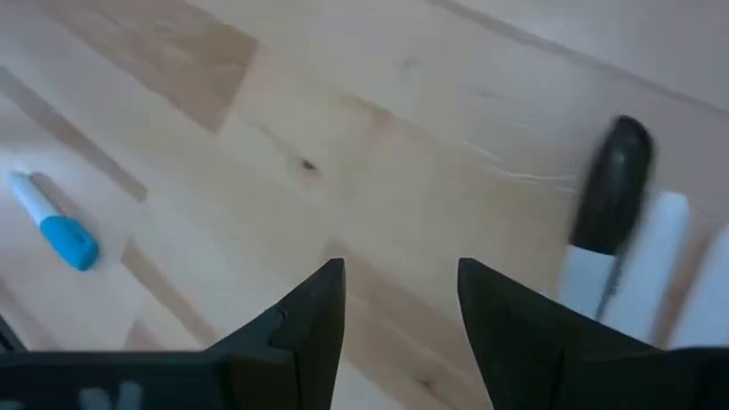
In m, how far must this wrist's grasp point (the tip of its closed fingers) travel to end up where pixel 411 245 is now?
0.026

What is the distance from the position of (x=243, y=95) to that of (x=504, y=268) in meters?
0.128

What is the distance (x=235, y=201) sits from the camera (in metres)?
0.165

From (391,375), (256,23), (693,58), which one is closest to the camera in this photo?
(693,58)

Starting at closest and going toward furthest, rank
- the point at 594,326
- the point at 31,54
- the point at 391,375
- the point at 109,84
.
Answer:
the point at 594,326 < the point at 391,375 < the point at 109,84 < the point at 31,54

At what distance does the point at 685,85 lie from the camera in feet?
0.339

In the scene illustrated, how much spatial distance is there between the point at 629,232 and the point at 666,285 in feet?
0.064

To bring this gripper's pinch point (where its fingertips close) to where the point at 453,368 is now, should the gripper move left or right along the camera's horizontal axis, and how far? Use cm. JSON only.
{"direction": "right", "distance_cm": 2.0}

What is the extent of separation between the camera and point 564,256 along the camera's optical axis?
11.6 centimetres

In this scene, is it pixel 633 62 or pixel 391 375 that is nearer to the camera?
pixel 633 62

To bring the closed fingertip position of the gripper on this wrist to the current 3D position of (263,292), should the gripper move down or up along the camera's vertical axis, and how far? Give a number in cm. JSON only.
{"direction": "down", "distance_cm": 1.8}

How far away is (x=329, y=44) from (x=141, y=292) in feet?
0.506

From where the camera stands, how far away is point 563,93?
0.377 ft

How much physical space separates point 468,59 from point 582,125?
0.139 feet

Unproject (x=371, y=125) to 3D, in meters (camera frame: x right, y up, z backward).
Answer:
(0.002, 0.031, -0.140)

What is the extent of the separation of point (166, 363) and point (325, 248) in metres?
0.112

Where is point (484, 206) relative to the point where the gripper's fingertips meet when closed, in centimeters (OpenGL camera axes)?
(2.9, 1.9, -1.5)

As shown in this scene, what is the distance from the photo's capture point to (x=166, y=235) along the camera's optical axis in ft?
0.597

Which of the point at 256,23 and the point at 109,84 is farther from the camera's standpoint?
the point at 109,84

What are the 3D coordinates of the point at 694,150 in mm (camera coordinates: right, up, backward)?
(92, 16, -103)

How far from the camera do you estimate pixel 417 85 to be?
0.133m

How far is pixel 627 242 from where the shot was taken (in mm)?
101

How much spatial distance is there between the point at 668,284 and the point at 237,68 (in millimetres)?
176

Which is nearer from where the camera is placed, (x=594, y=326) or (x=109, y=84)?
(x=594, y=326)

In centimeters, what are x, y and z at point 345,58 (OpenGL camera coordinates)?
(-0.8, 5.8, -14.4)

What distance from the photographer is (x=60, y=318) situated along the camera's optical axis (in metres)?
0.216

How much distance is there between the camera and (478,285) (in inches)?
3.49
